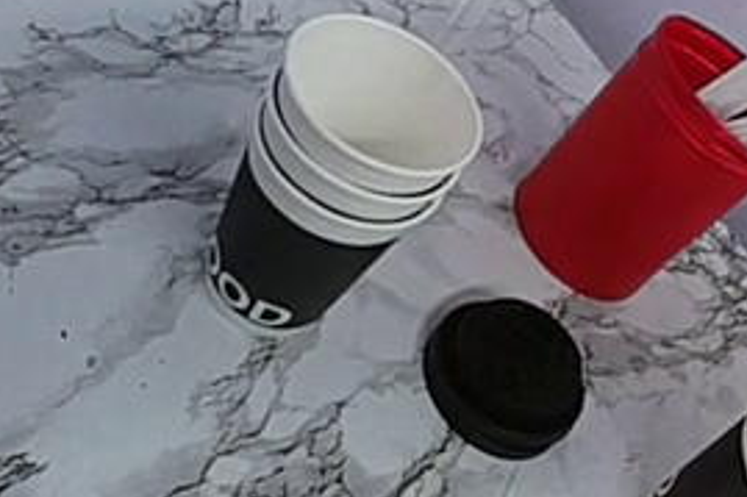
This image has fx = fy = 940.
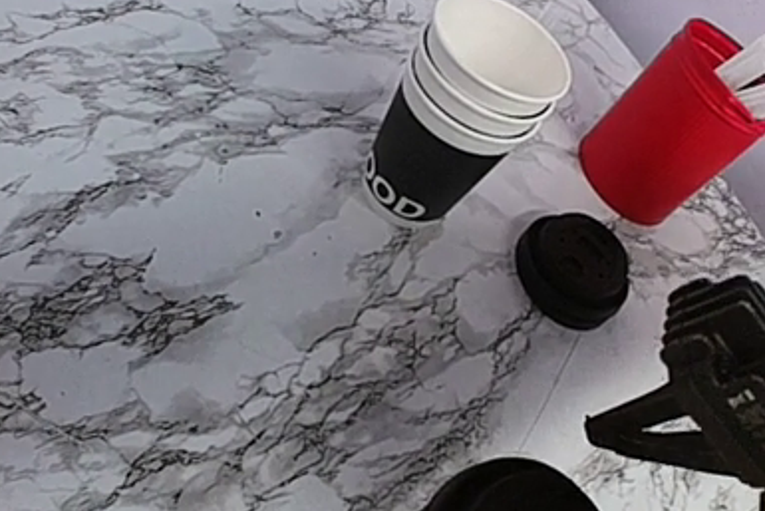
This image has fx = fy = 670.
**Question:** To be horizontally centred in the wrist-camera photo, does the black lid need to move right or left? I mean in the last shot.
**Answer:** left

